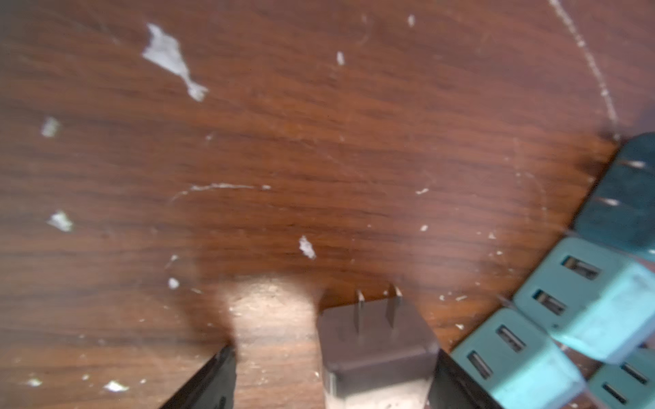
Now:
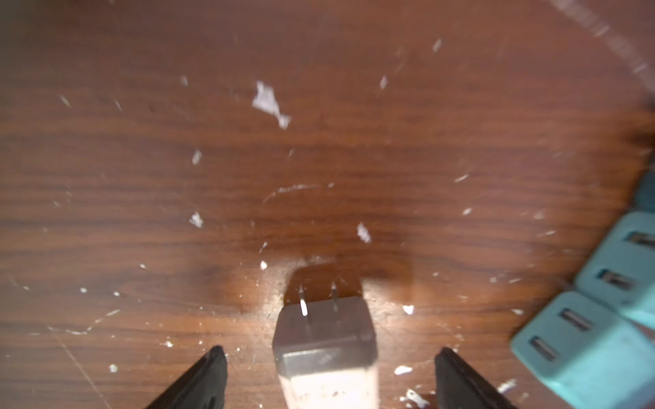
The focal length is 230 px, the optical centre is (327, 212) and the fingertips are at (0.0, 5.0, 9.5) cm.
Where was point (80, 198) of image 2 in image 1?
out of view
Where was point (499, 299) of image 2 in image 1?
[445, 316]
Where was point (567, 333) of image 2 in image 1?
[502, 351]
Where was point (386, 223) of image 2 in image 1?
[334, 236]
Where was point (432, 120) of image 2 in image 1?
[396, 119]
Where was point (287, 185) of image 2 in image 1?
[204, 182]
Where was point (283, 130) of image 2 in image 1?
[196, 103]
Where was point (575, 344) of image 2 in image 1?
[508, 363]
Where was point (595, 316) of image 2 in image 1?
[528, 336]
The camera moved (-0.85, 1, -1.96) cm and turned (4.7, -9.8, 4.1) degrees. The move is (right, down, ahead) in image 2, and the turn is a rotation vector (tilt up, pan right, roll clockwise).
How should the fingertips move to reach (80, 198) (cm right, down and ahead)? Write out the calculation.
Same point in image 1: out of view, so can't triangulate
Depth ~ 9.0 cm
Right of the camera = (x - centre x) * depth / focal length = (80 - 327) * 9.0 / 230 = -9.7 cm
Down from the camera = (y - centre y) * depth / focal length = (198 - 212) * 9.0 / 230 = -0.5 cm
From the fingertips = (right, down, depth) - fingertips = (-9.7, -0.5, 9.0) - (0.0, 5.0, 9.5) = (-9.7, -5.5, -0.5) cm
Would the fingertips close on that exact spot? no
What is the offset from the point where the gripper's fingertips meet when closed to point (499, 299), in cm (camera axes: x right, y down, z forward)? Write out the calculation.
Same point in image 1: (445, 316)
Lens distortion: small
With the camera's turn undone = (445, 316) rotated by (-4.7, 9.8, -4.1) degrees = (517, 342)
Disparity in y = 342 - 299 = 43 px
Pixels from centre = 342 - 212 = 130 px
Depth = (focal length * move down - pixels from centre * move ahead) / disparity = (230 * 1 - 130 * (-1.96)) / 43 = (230 - (-254.8)) / 43 = 484.8 / 43 = 11.3 cm
Right of the camera ~ 8.5 cm
Down from the camera ~ 4.0 cm
From the fingertips = (right, down, depth) - fingertips = (8.5, 4.0, 11.3) - (0.0, 5.0, 9.5) = (8.5, -1.0, 1.8) cm
Would the fingertips close on that exact spot? no
